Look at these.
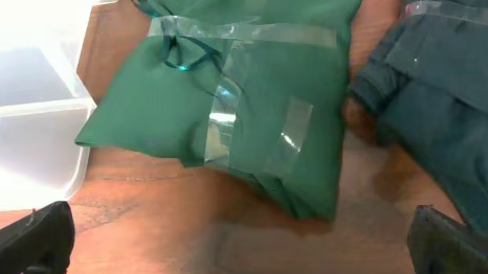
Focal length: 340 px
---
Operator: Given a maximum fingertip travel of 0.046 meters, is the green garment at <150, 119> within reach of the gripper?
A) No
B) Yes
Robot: A)
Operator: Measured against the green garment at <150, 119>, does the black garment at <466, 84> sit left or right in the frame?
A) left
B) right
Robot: B)
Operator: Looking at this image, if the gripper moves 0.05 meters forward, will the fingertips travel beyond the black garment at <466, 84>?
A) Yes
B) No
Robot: B)
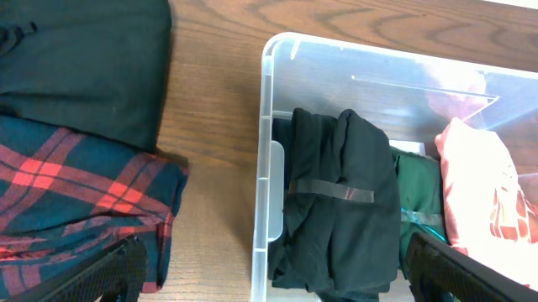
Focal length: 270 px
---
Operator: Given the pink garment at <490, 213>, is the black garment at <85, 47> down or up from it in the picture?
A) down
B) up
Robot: B)
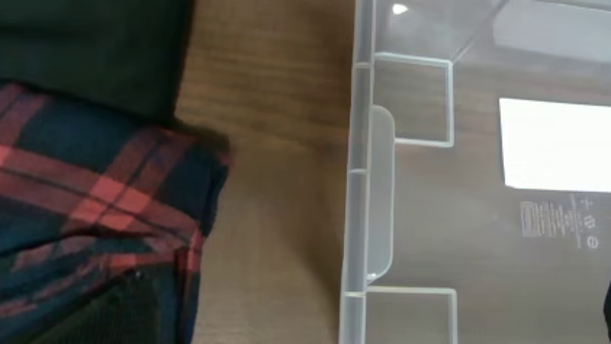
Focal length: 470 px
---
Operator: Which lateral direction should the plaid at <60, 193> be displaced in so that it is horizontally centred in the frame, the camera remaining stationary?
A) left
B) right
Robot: B)
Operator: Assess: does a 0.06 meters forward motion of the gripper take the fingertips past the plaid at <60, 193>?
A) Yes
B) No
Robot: B)
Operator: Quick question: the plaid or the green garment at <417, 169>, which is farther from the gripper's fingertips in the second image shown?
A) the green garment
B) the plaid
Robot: A)
